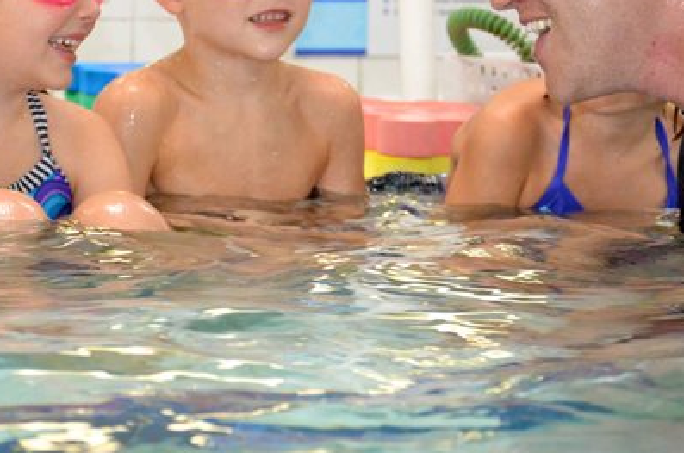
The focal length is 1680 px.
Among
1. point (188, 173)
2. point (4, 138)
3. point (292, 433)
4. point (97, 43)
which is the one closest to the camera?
point (292, 433)

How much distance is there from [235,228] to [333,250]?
1.52 feet

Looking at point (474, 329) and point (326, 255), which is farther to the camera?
point (326, 255)

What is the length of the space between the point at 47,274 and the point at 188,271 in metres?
0.27

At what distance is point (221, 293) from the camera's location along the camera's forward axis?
2902mm

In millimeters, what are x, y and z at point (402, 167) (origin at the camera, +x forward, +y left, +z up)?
(5448, -194, 189)

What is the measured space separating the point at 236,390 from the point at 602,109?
233 centimetres

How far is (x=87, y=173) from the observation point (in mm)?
4080

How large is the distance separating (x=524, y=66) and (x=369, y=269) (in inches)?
94.6

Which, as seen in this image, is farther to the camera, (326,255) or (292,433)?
(326,255)

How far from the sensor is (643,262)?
11.0 ft

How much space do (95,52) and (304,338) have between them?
14.3 feet

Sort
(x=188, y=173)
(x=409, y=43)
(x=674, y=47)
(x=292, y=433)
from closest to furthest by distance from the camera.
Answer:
(x=292, y=433) → (x=674, y=47) → (x=188, y=173) → (x=409, y=43)

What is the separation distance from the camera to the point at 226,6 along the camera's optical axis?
15.0 ft

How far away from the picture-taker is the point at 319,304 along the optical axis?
2.82 meters

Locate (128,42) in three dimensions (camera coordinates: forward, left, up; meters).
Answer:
(6.69, 0.86, 0.74)

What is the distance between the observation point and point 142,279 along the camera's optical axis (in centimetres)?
304

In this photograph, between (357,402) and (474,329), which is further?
(474,329)

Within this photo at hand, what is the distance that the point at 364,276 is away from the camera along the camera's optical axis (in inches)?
124

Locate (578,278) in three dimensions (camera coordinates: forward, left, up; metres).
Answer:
(3.15, -0.44, -0.10)

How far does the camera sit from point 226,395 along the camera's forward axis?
83.6 inches

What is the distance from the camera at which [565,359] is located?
2370 millimetres

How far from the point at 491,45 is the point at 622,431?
5.92 m
